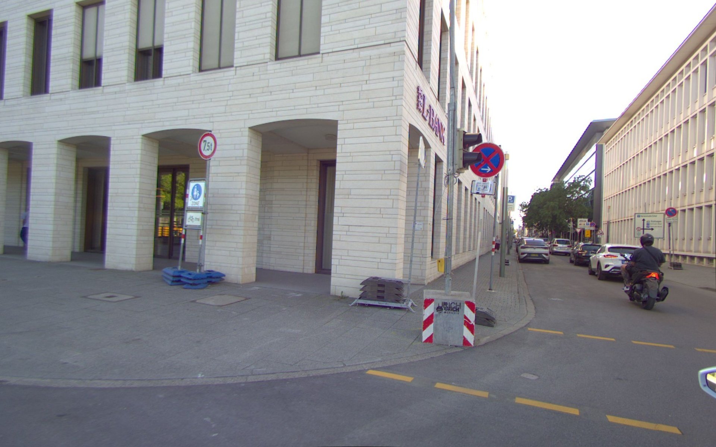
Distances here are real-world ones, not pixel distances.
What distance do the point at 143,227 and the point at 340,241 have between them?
626cm

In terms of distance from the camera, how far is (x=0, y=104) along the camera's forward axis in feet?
40.6

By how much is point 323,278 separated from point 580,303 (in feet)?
20.8

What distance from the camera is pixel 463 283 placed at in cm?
1044

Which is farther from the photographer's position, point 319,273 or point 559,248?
point 559,248

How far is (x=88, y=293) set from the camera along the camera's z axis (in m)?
7.24

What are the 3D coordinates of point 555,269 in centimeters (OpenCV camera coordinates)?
(959, 205, 1807)

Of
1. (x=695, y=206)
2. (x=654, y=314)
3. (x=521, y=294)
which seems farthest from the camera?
(x=695, y=206)

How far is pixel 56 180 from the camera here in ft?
37.6

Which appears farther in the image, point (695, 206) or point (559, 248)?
point (559, 248)

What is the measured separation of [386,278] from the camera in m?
7.07

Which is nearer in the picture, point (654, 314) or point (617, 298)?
point (654, 314)

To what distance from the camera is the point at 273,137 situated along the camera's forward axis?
10.3 meters

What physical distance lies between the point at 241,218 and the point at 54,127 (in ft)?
25.0

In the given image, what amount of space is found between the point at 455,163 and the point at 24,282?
30.4ft

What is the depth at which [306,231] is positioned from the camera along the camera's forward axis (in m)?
11.4

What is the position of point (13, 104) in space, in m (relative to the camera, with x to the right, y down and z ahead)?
(-11.43, -3.85, 12.08)

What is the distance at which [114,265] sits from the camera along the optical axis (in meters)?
10.3

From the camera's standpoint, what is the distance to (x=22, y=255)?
12605mm

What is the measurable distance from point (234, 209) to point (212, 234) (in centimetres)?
87

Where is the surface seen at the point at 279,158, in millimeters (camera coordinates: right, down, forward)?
(-2593, -2089, 11758)

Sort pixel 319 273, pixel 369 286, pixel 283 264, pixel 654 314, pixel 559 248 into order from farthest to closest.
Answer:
pixel 559 248
pixel 283 264
pixel 319 273
pixel 654 314
pixel 369 286

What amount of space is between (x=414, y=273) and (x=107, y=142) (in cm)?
937
